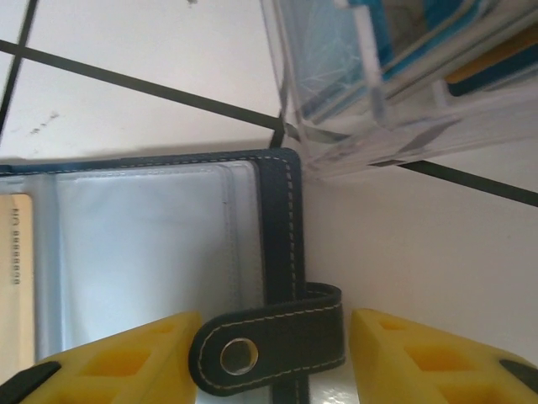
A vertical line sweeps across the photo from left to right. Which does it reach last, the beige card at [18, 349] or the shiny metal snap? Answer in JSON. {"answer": "the shiny metal snap"}
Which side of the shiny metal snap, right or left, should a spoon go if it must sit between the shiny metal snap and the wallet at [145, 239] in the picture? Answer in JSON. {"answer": "left"}
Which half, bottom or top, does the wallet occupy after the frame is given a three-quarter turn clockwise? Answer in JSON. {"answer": "bottom"}
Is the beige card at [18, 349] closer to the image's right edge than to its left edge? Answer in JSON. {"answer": "no"}
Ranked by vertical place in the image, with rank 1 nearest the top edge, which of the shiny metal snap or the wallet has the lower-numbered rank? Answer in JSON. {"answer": "the wallet"}
